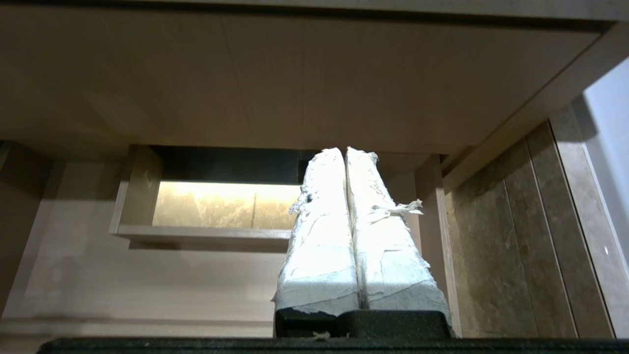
Input: Tell me: point [486, 88] or point [472, 26], which is nearer the camera?
Output: Point [472, 26]
Input: Tell me the distance from the camera to point [139, 330].
Output: About 65.7cm
Input: does the camera sit more than 40cm from point [17, 339]
Output: Yep
Input: what is distance of point [140, 281] to the camera
Output: About 69.1cm
Input: Which is nearer to us in this shot, point [521, 303] or point [46, 21]?
Output: Point [46, 21]
Input: Give an estimate of the distance between point [521, 303] and point [140, 281].
Output: About 76.7cm
Input: distance point [17, 339] and point [472, 26]
Output: About 96.9cm
